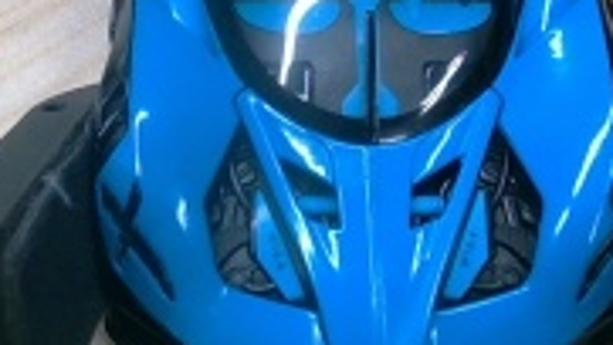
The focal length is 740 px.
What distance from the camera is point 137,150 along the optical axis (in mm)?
78

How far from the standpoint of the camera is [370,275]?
76 millimetres

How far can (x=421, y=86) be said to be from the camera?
8.2 cm

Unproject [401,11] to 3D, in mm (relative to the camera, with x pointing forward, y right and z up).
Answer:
(83, 11, 19)

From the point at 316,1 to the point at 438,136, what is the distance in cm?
2.1

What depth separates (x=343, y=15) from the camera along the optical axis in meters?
0.08

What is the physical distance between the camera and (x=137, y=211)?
7.7cm

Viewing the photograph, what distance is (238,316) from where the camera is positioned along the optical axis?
0.08m

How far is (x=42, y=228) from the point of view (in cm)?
6.9

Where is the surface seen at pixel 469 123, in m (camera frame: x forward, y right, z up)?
(0.080, 0.017, 0.005)

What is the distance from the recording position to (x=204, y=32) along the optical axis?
0.08 meters

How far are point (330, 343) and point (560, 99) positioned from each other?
3.6 centimetres

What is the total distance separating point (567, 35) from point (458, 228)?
0.086 feet

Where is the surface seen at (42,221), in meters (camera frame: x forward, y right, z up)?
(0.069, -0.025, -0.004)

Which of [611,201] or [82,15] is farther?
[82,15]

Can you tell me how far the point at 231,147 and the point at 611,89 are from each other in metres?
0.04

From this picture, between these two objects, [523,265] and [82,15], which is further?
[82,15]

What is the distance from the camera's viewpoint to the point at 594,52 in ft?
0.27
